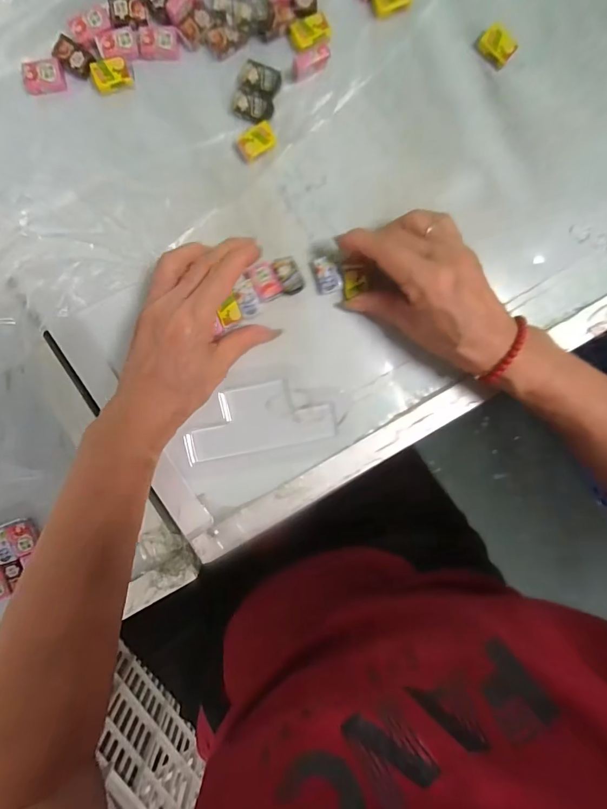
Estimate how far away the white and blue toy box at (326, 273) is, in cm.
31.3
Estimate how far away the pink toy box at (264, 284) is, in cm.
31.2
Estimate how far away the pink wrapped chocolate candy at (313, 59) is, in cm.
29.3
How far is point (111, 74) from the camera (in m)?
0.288
